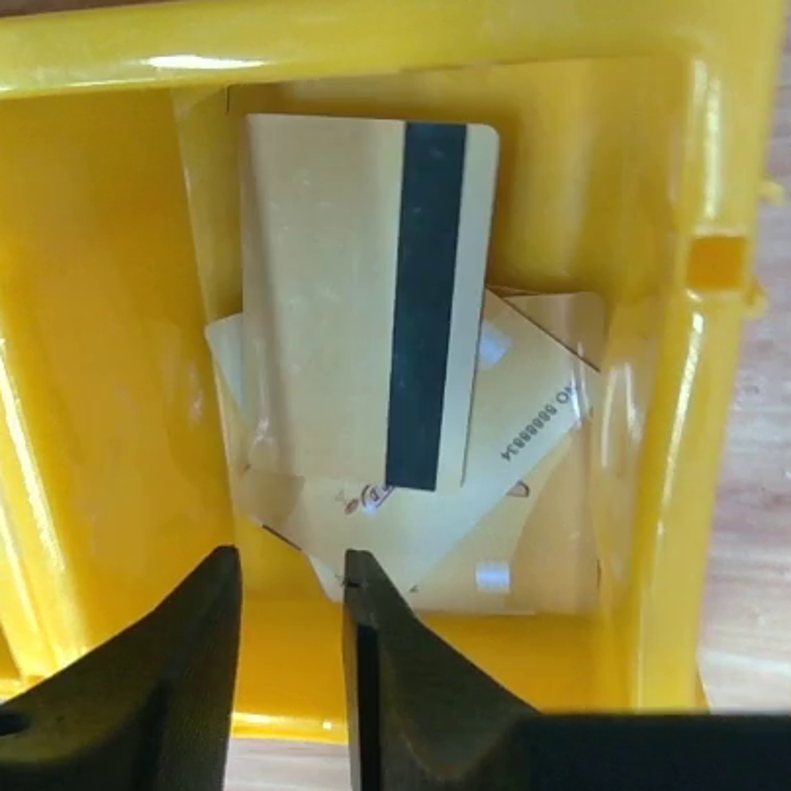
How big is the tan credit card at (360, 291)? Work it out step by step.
True size ≈ 8.4 cm
Opposite edges: (349, 478), (372, 120)
Size in the image = √((372 - 349)² + (478 - 120)²) = 359 px
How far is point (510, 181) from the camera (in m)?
0.178
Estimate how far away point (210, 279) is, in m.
0.201
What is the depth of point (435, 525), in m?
0.214
